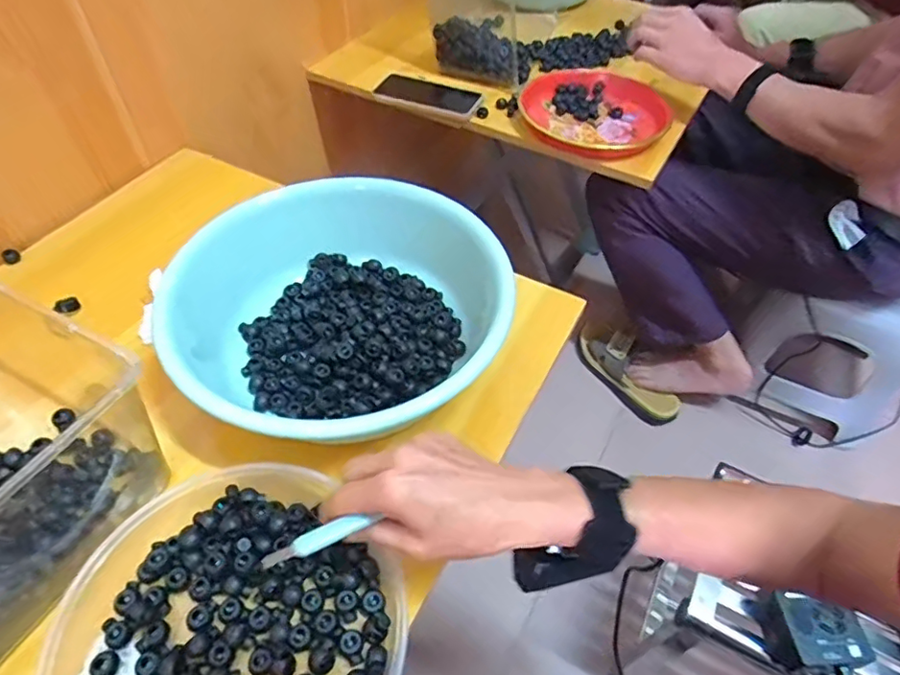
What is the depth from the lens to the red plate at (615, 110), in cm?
84.2
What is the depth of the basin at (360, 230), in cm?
52.5
